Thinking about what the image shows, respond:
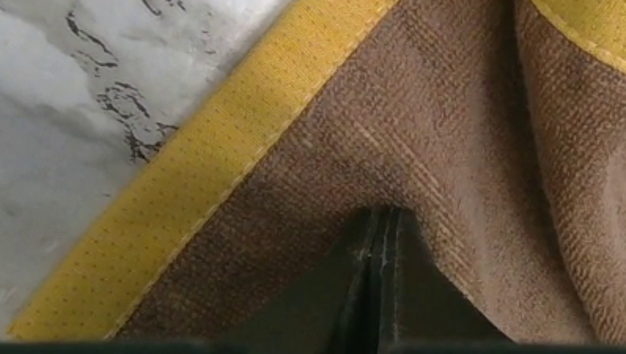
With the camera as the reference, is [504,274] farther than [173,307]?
Yes

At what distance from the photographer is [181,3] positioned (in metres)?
0.125

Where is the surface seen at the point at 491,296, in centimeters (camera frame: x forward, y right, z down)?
(15.9, 4.2, 2.8)

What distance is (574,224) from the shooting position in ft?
0.501

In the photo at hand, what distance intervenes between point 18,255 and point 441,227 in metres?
0.082

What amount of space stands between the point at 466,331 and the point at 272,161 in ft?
0.204

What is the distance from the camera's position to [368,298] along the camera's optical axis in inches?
3.90

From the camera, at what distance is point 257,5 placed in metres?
0.131

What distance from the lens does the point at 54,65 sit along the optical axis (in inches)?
4.70

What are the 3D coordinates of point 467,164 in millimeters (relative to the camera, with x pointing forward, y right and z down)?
(149, 35, -3)

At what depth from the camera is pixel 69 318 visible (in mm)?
128

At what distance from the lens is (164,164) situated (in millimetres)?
128

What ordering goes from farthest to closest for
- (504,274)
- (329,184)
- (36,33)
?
(504,274) → (329,184) → (36,33)

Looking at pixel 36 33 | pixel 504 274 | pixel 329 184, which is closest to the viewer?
pixel 36 33

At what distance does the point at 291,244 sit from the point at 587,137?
0.212 feet

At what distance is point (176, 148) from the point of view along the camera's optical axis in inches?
5.06

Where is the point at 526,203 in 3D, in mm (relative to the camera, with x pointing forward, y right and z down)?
(157, 51, 6)

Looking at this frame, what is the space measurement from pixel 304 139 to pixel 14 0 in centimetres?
5.4

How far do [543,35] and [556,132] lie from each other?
0.022 metres

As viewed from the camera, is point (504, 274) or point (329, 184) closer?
point (329, 184)

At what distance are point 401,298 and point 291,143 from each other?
0.160 ft

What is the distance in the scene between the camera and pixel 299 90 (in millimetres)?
132

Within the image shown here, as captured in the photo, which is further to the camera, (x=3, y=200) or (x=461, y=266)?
(x=461, y=266)
